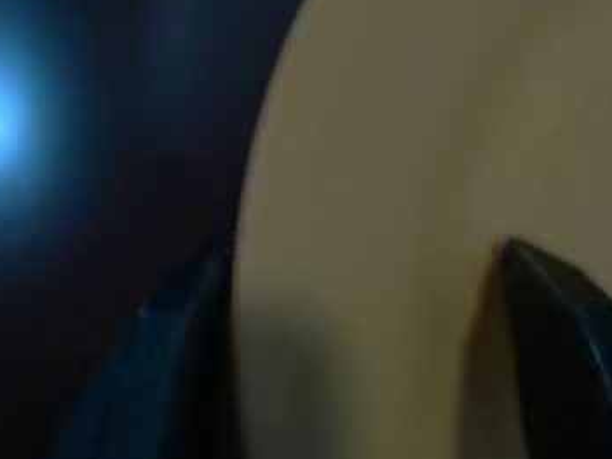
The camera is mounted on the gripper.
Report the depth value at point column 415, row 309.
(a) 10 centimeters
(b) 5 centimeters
(a)
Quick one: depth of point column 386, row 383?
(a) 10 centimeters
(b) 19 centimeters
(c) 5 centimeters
(a)
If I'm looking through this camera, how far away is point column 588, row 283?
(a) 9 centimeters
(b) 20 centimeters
(a)
